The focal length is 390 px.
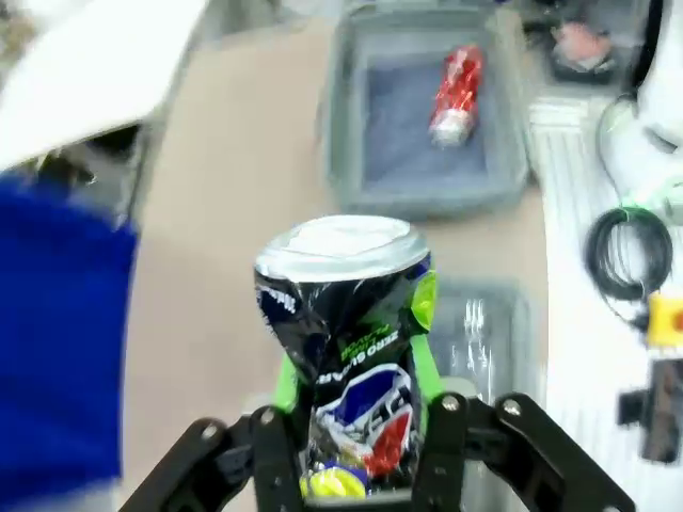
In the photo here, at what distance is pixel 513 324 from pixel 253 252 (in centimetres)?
33.9

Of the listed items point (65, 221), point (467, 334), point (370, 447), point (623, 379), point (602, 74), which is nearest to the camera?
point (370, 447)

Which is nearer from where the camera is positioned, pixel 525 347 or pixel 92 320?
pixel 525 347

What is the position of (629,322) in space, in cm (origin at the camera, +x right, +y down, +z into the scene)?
(44.4, 9.4, 47.8)

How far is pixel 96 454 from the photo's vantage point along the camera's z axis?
529 mm

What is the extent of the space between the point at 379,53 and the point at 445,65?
0.101m

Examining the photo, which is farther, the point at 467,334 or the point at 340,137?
the point at 340,137

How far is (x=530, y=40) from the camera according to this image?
1.389 meters

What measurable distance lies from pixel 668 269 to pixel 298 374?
0.625 meters

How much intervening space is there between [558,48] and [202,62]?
1.366m

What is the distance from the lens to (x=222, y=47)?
64.9 centimetres

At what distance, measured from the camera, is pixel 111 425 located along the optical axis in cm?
54.9

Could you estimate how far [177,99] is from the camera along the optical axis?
64.4 cm

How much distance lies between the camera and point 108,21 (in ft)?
2.877

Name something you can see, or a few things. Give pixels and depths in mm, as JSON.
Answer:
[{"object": "crushed dark can", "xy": [344, 341], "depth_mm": 107}]

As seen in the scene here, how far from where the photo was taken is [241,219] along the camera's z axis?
1.748ft

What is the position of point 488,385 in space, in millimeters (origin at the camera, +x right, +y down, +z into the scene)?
(158, 134, 385)

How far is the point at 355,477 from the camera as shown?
0.099 meters
